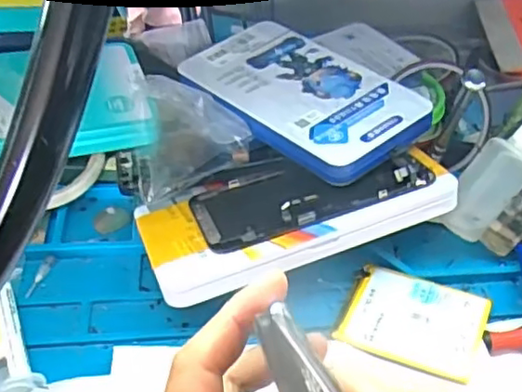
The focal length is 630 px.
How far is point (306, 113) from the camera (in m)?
0.422
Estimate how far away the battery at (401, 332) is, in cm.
37.3
